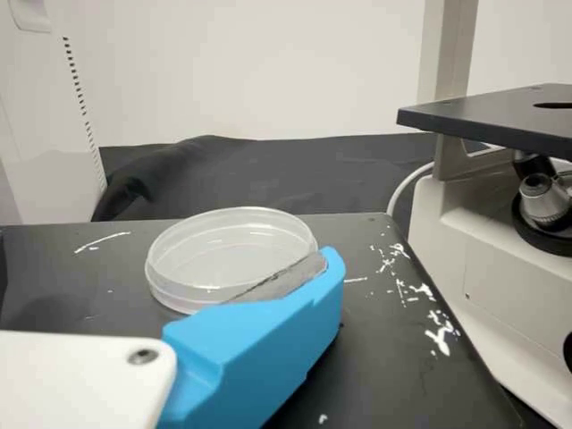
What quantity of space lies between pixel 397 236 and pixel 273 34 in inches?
27.68

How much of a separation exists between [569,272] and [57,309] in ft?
1.019

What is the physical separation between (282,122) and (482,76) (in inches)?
16.56

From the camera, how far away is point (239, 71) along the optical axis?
871 millimetres

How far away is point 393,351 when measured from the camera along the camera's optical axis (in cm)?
17.1

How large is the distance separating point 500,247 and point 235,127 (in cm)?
71.7

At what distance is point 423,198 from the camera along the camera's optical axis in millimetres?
374

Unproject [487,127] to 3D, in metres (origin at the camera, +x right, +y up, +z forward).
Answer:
(0.131, 0.056, 0.250)

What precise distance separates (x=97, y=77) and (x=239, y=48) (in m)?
0.343

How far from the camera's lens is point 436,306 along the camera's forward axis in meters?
0.196

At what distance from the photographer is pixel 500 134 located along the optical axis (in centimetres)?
24.2

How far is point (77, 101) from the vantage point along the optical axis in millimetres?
588

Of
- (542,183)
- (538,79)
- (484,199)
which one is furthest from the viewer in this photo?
(538,79)

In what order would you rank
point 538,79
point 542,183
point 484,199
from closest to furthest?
point 542,183
point 484,199
point 538,79

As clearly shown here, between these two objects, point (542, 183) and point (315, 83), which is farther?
point (315, 83)

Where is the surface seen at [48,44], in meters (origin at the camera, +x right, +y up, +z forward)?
(-0.310, 0.227, 0.521)

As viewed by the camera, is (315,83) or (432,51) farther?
(315,83)

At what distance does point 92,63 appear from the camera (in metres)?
0.899

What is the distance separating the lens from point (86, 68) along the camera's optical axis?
90.6 centimetres

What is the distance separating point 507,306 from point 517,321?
0.012 meters

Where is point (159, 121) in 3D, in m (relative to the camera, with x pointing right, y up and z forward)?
(-0.295, 0.225, 0.940)

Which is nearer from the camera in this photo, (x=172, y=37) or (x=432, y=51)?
(x=432, y=51)

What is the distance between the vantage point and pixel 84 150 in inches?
23.65
